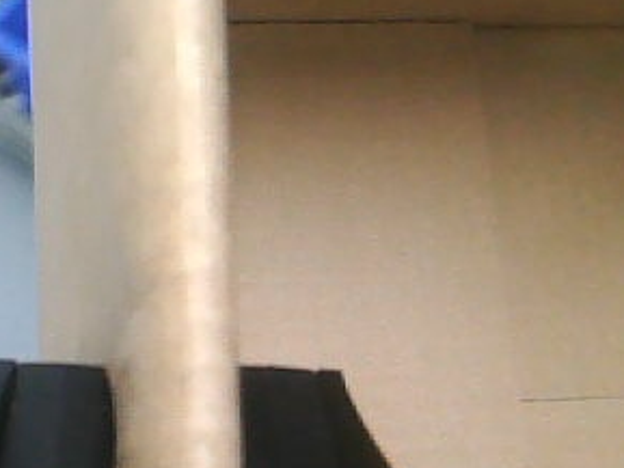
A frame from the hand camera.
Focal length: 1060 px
**How much more depth does pixel (x=549, y=177) have than pixel (x=279, y=430), in mm? Leave out the unit.**
265

**Given pixel (x=329, y=76) and pixel (x=182, y=182), return the one closer to the camera.**
pixel (x=182, y=182)

**Estimate the true distance between pixel (x=279, y=430) and pixel (x=469, y=128). In mm, please. Leave out the unit.**
277

**Hey, which is nearer the camera, pixel (x=87, y=287) or pixel (x=469, y=128)?**
pixel (x=87, y=287)

**Pixel (x=96, y=201) closer than 270 mm to the lens? Reply YES or NO.**
YES.

